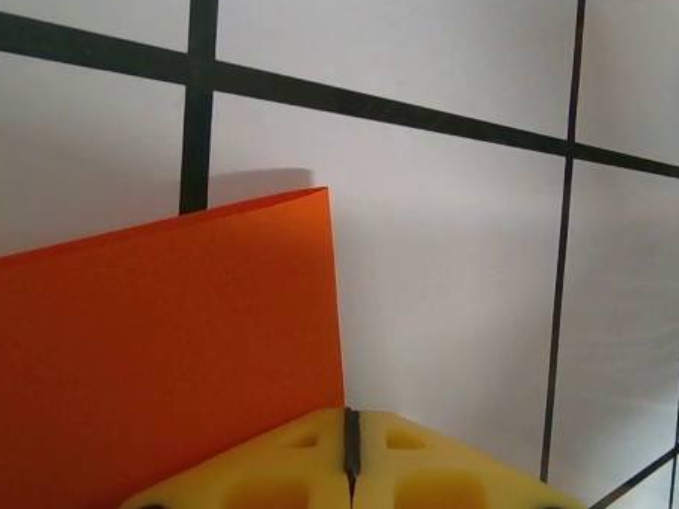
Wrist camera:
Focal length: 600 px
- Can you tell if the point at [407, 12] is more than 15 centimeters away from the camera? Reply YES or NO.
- NO.
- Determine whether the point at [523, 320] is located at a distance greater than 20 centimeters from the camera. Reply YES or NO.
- NO.
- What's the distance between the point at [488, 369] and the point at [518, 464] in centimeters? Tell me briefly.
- Approximately 2.9 centimeters.
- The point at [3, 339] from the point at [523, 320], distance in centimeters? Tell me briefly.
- Close to 10.6 centimeters.
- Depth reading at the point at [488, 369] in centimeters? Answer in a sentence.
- I'd say 12.8 centimeters.
